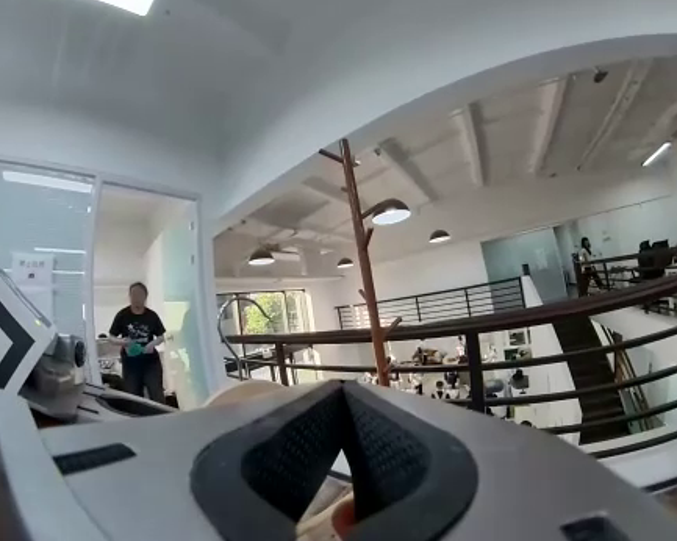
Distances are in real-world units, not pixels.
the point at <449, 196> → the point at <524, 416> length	19.5ft
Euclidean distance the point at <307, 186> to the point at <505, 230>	17.5ft
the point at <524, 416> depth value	11.9ft
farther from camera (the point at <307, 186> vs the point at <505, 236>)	the point at <505, 236>
